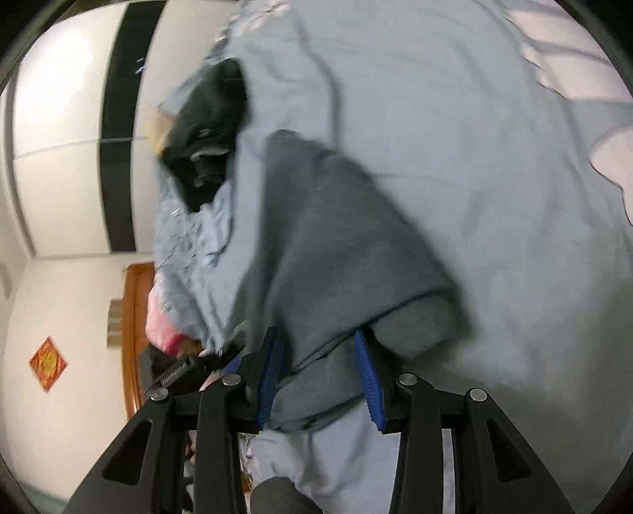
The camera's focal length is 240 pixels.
Looking through the camera, the spot at pixel [300, 260] is about 5 inches away.
From the viewpoint of this photo, the spot at pixel [439, 155] is 4 inches away.
The spot at pixel [457, 309] appears at a camera distance of 4 inches.
The spot at pixel [114, 325] lies at a distance from the spot at pixel [300, 260] of about 69 inches.
Depth comparison of the spot at pixel [114, 325] and the spot at pixel [391, 293]: the farther is the spot at pixel [114, 325].
The spot at pixel [356, 77] is at a depth of 6 inches.
As the crow flies, the spot at pixel [439, 155] to the spot at pixel [444, 398] is 5 inches.
